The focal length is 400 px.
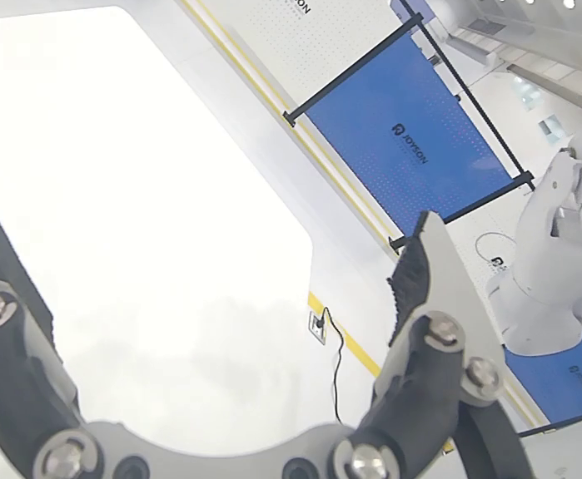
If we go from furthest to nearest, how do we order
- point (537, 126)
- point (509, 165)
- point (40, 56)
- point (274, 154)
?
point (537, 126)
point (509, 165)
point (274, 154)
point (40, 56)

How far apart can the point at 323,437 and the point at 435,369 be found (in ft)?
0.09

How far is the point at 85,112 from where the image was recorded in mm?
438

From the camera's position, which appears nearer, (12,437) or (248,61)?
(12,437)

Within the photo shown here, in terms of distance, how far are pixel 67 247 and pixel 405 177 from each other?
10.963 feet

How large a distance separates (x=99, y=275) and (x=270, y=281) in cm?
30.9

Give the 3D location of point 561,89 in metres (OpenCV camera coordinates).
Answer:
(3.891, -2.163, 6.069)

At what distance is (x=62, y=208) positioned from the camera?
0.35 m

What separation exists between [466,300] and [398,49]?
10.373 feet

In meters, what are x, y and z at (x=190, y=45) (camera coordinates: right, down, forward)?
(-0.669, -1.322, 2.524)

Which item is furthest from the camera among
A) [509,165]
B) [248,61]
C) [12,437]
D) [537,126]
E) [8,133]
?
[537,126]

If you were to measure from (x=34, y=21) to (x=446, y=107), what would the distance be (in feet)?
10.12

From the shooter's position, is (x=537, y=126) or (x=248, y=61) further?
(x=537, y=126)

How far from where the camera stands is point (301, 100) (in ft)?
10.48

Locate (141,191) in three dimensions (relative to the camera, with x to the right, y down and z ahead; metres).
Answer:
(-0.182, -0.057, 0.463)

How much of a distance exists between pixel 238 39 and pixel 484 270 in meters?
2.90

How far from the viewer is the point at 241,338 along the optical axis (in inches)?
19.84

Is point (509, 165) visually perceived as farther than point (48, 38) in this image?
Yes

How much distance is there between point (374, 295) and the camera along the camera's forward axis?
2887mm

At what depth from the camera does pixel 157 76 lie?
0.63m

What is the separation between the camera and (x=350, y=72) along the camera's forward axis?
9.867 ft

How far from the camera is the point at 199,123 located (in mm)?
675

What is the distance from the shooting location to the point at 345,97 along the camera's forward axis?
313.3 centimetres
